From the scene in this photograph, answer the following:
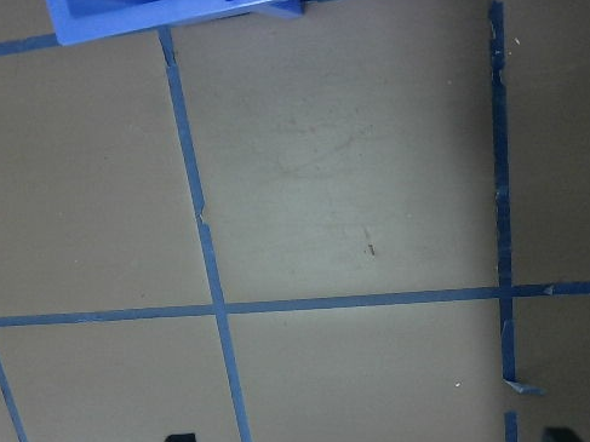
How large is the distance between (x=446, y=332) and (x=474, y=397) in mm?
67

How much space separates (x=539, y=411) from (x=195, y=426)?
1.028ft

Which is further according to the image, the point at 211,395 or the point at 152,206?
the point at 211,395

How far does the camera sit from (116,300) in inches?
20.13

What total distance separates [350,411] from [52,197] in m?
0.320

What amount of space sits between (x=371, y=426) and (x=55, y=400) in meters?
0.312

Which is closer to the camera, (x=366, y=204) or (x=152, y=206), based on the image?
(x=366, y=204)

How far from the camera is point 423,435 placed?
1.607 ft

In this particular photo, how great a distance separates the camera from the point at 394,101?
0.414m

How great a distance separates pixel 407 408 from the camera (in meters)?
0.485

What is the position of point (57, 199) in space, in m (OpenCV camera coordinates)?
(-0.203, -0.018, 0.493)

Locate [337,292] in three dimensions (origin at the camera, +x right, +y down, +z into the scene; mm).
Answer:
(36, 60, 467)

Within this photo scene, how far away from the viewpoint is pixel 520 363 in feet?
1.486

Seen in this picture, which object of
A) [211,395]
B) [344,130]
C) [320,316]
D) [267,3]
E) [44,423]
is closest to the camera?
[267,3]

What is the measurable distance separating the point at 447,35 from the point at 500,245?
0.529 ft

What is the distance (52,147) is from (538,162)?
387 millimetres

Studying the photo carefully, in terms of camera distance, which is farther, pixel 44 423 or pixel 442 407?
pixel 44 423

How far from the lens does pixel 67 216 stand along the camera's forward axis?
1.627 feet

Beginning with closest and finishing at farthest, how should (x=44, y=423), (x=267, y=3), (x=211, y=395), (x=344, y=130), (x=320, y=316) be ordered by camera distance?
1. (x=267, y=3)
2. (x=344, y=130)
3. (x=320, y=316)
4. (x=211, y=395)
5. (x=44, y=423)

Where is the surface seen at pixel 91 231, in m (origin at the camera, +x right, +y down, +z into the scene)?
(-0.176, 0.010, 0.496)

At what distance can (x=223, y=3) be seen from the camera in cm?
28.2

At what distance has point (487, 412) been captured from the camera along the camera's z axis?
47.1 centimetres

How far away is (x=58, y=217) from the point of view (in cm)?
49.8
